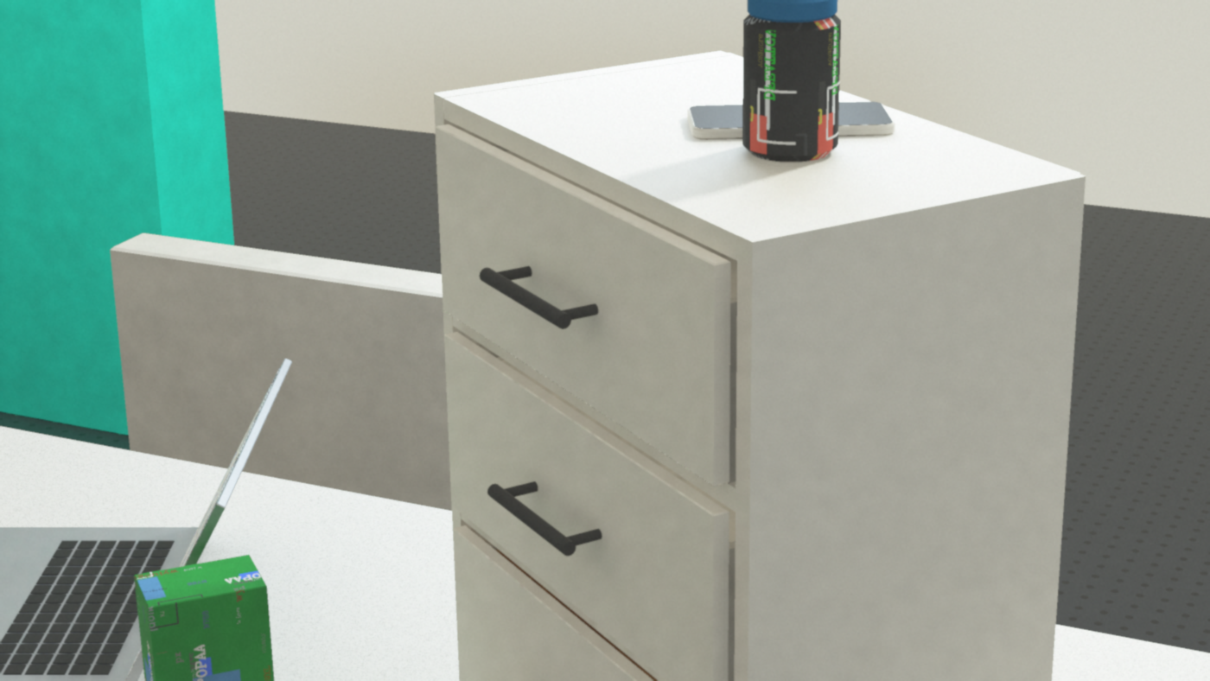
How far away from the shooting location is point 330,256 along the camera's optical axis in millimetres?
5652

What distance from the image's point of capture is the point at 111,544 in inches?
82.09

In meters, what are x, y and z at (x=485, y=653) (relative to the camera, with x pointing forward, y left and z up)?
(1.739, 0.098, -0.255)

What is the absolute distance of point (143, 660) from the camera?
1732 millimetres

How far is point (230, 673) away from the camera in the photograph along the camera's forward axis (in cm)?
169.8

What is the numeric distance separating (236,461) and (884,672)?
0.64 m

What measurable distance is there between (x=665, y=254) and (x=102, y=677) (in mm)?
758

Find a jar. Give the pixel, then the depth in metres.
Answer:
(791, 79), 1.428 metres

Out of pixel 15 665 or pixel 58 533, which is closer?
pixel 15 665

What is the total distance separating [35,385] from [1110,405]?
231.4cm

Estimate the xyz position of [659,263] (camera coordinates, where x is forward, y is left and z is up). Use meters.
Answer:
(1.368, -0.035, 0.050)

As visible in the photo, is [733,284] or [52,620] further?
[52,620]

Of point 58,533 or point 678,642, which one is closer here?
point 678,642

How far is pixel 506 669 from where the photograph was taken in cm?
170.8

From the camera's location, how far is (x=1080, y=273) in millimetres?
5431

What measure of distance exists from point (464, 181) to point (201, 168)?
9.512ft

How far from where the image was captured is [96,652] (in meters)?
1.88

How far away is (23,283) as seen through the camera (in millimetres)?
4503
